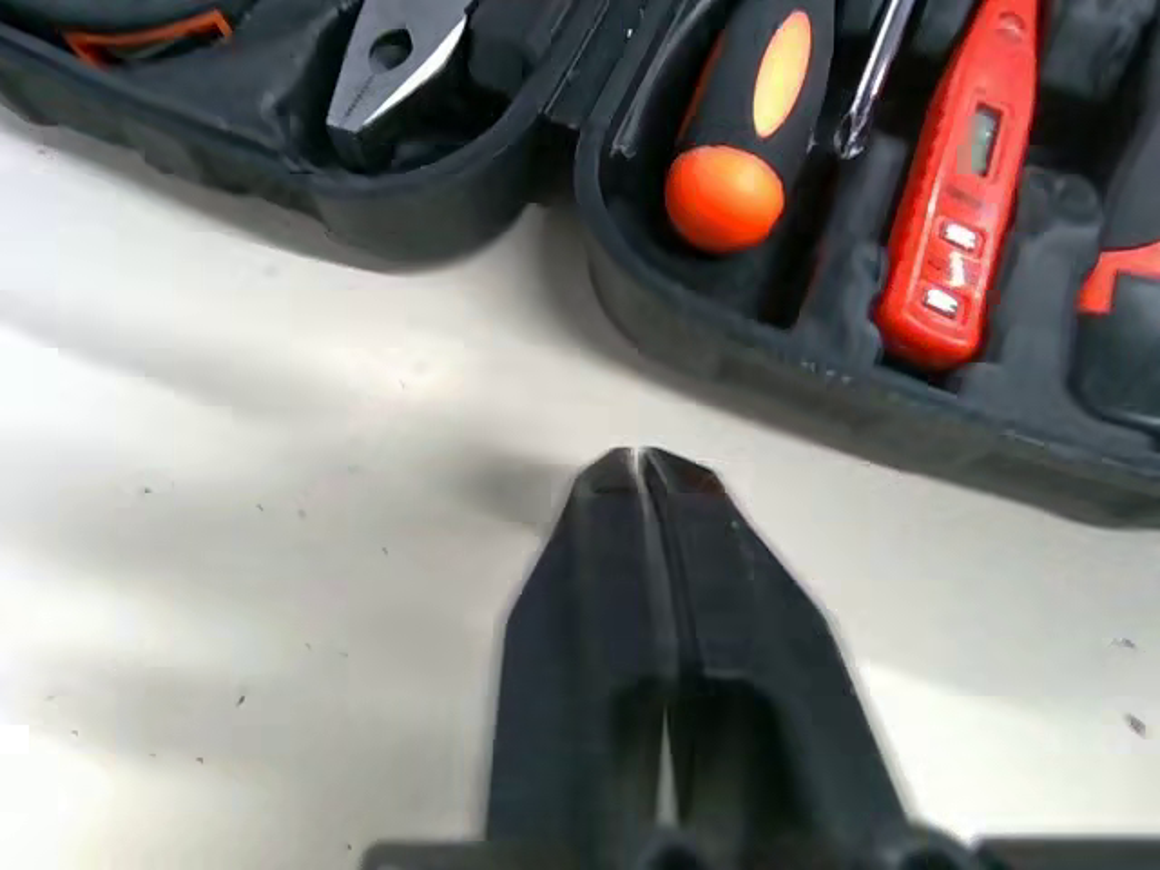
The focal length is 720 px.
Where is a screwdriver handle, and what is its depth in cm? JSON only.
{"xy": [734, 164], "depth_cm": 11.4}
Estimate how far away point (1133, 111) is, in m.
0.13
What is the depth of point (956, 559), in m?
0.11
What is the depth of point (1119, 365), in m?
0.11
